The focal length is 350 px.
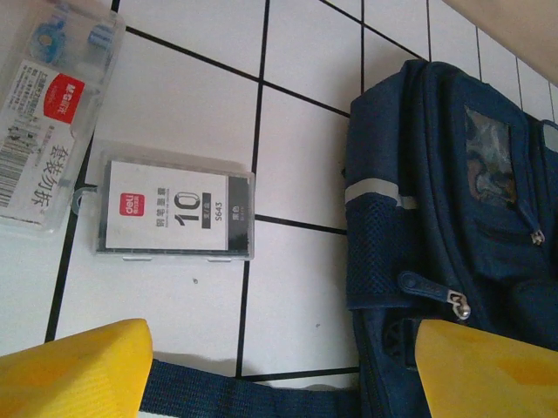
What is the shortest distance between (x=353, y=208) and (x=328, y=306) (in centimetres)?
7.4

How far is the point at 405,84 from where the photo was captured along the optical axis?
265 millimetres

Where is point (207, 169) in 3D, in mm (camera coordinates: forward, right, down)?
(215, -43, -26)

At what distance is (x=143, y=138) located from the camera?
199 mm

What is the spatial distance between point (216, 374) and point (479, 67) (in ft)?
1.506

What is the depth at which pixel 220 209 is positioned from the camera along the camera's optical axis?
8.18 inches

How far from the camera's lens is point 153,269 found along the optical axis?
19.0 centimetres

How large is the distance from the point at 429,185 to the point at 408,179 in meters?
0.014

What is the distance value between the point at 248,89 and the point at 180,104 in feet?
0.171

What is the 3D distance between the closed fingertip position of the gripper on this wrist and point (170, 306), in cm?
11.7

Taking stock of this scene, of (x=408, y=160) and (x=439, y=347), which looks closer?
(x=439, y=347)

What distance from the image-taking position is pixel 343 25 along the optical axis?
0.306 m

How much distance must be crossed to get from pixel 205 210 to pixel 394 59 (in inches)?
10.00

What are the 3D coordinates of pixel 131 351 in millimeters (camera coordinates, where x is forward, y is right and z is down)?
(82, -35, 34)

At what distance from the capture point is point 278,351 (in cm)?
22.1

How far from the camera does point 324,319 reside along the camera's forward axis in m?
0.244

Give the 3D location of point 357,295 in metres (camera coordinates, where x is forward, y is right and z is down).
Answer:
(0.212, 0.049, 0.052)

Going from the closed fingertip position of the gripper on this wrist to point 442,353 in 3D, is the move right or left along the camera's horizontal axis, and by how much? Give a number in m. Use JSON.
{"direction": "right", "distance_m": 0.037}

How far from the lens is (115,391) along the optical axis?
0.075m

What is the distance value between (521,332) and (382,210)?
127 mm

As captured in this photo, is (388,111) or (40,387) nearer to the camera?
(40,387)

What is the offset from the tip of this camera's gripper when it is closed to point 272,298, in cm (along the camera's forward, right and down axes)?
(13.2, -0.5, 2.3)

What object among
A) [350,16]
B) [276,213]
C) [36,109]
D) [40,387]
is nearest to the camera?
[40,387]

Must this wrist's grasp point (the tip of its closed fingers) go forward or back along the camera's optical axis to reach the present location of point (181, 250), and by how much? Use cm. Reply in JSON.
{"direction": "forward", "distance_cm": 9.8}

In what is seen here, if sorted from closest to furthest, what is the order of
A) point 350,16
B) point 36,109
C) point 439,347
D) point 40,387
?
point 40,387 → point 439,347 → point 36,109 → point 350,16

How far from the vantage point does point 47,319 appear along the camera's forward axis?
6.37 inches

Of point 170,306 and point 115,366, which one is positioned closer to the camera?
point 115,366
